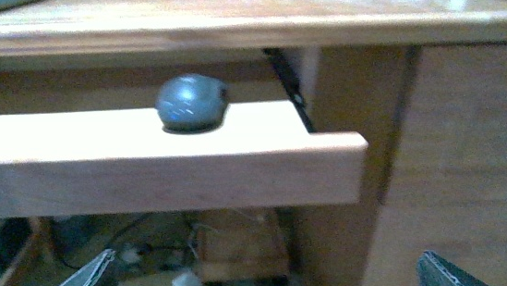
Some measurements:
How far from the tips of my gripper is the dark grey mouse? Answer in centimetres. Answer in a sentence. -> The dark grey mouse lies roughly 21.8 cm from the fingertips.
